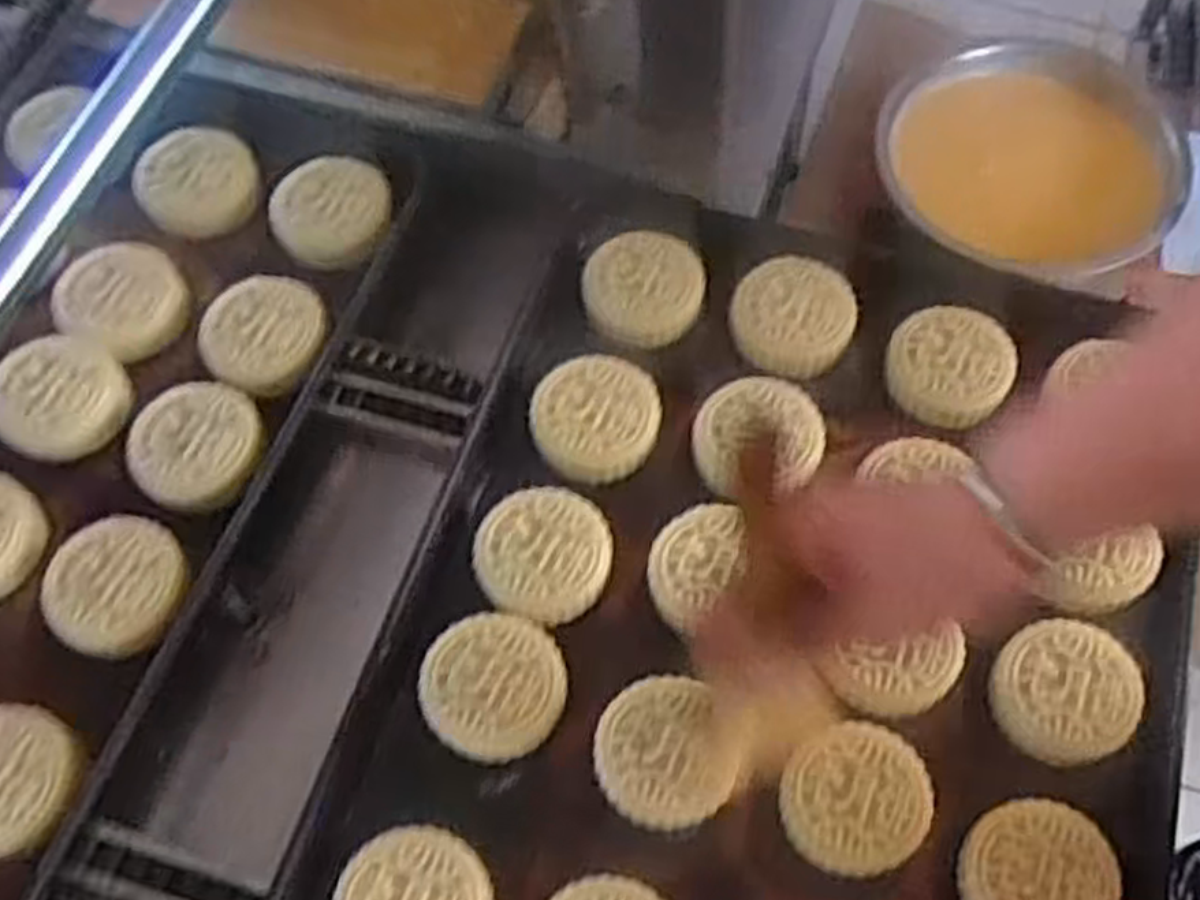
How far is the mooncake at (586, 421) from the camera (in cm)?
61.0
